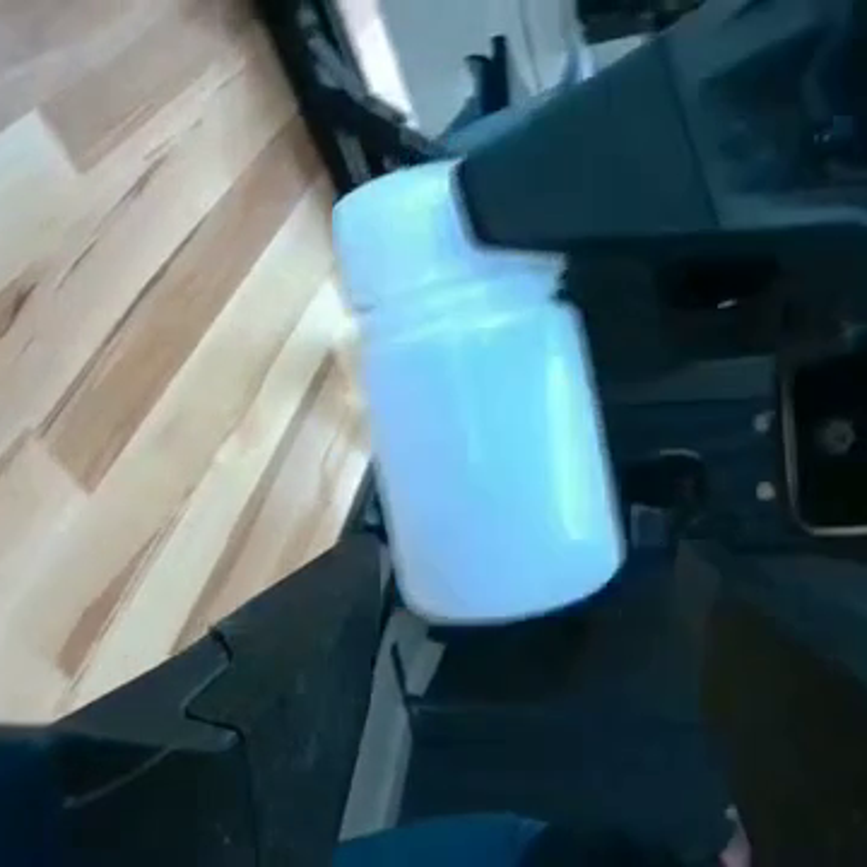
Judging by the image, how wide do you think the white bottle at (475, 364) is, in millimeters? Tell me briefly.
The physical width of the white bottle at (475, 364) comes out to 32 millimeters.
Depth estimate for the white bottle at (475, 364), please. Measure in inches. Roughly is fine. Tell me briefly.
Measured from the camera, the white bottle at (475, 364) is 4 inches away.
